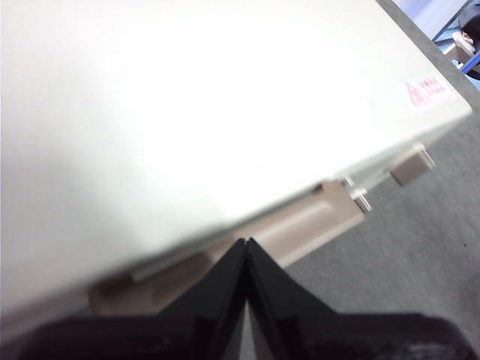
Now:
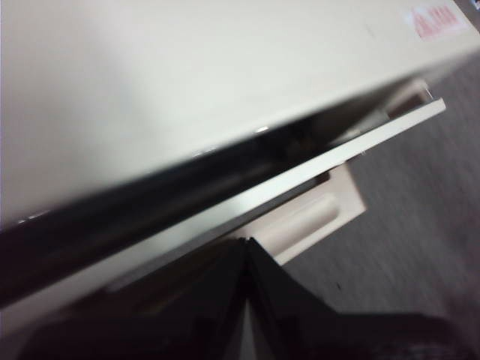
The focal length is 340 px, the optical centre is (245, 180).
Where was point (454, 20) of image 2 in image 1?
[443, 90]
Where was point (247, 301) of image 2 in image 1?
on the gripper
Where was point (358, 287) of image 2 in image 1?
hidden
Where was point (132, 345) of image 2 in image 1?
on the gripper
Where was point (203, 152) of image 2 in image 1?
moved
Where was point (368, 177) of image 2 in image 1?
[373, 231]
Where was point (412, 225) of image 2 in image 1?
[420, 279]
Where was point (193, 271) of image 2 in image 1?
hidden
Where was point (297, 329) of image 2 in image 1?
on the gripper
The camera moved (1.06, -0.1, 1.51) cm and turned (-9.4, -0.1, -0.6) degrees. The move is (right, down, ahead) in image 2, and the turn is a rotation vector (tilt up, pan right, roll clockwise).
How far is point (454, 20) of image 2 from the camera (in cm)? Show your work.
In image 1: (443, 90)
Lens distortion: small
Without the rotation = (443, 90) rotated by (9.4, 0.1, 0.6) degrees = (457, 29)
Disparity in y = 29 - 20 = 9 px, too small to triangulate
Estimated depth ~ 19.9 cm
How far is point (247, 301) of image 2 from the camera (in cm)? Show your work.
In image 1: it moves with the camera, so can't triangulate
Estimated depth ~ 11.9 cm
